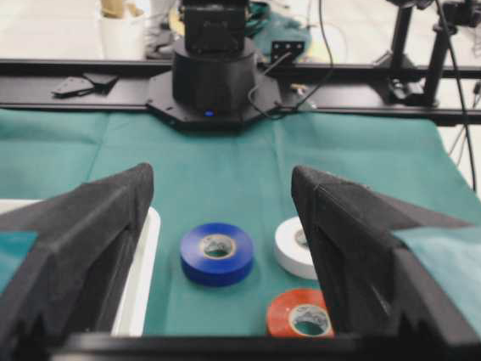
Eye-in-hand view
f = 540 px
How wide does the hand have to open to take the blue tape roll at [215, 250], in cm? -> 7.1 cm
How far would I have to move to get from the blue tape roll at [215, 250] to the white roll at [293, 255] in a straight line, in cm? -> 7.9 cm
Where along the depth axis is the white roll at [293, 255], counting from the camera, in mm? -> 528 mm
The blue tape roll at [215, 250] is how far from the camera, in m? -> 0.547 m
